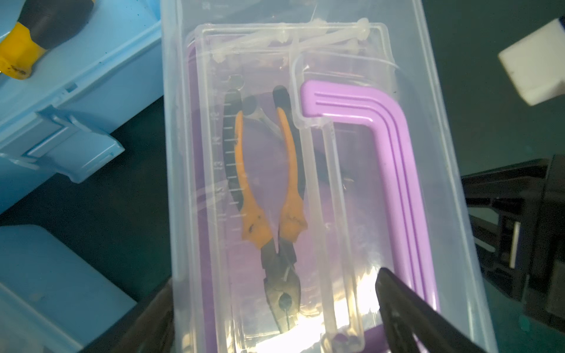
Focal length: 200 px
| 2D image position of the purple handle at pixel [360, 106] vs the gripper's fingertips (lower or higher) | higher |
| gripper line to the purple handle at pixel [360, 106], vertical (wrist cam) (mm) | up: 69 |
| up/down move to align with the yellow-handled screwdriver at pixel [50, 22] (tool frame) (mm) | up: 123 |
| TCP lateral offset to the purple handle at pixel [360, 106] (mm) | right: 45 |
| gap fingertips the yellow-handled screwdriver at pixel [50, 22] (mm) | 302 |
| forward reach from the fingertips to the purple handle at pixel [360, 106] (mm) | 53 |
